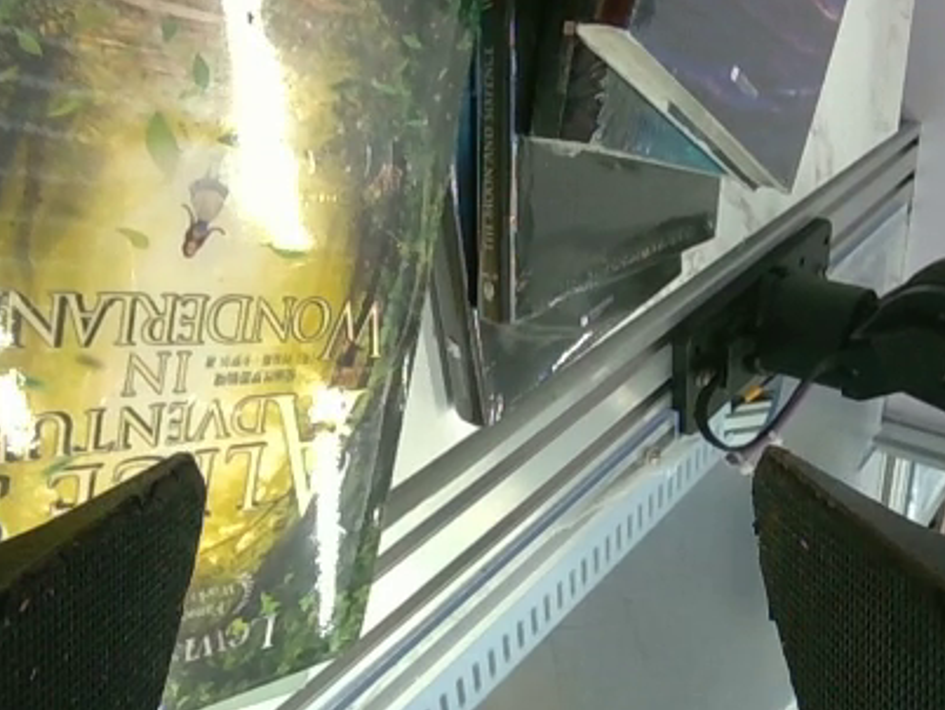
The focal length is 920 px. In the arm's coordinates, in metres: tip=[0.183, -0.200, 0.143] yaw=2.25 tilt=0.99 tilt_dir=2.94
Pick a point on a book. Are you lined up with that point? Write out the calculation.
Book: pixel (125, 165)
Going straight down, the gripper lands at: (174, 358)
Offset right in the image ~ -0.007 m
Offset up in the image ~ 0.043 m
Image right, in the arm's axes = (cos(yaw), sin(yaw)) = (cos(2.25), sin(2.25)) = (-0.628, 0.778)
Image up, in the arm's axes = (-sin(yaw), cos(yaw)) = (-0.778, -0.628)
Move = offset right * image right + offset up * image up = -0.007 * (-0.628, 0.778) + 0.043 * (-0.778, -0.628) = (-0.029, -0.032) m
Target = tip + move = (0.183, -0.200) + (-0.029, -0.032) = (0.154, -0.232) m
Length of the move = sqrt((-0.029)**2 + (-0.032)**2) = 0.043 m
Lined up (within 0.02 m)? 0.043 >= 0.02, so no
